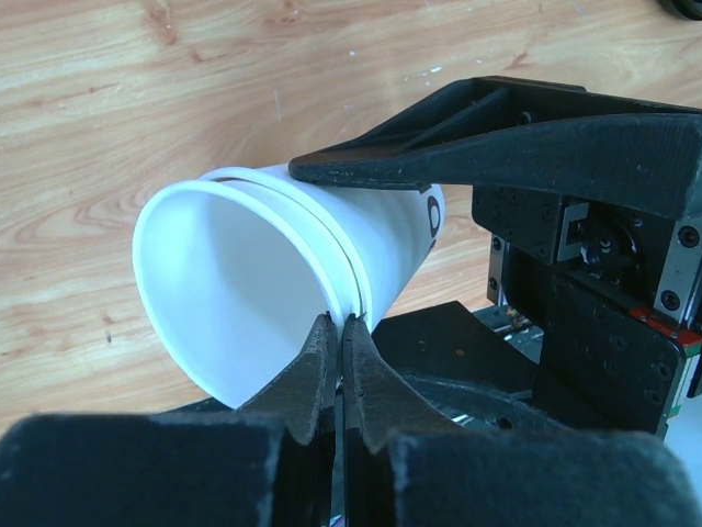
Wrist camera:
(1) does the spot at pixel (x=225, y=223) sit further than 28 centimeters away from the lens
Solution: no
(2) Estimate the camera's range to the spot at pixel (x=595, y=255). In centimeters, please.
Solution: The depth is 16.5 centimeters.
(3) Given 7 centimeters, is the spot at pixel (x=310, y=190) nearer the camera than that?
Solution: no
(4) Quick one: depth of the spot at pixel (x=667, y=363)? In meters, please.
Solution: Roughly 0.134 meters.
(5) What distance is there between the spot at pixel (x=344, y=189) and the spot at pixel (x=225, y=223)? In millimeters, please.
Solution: Close to 46 millimeters.
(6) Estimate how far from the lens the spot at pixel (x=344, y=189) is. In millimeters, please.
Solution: 167 millimeters or so.
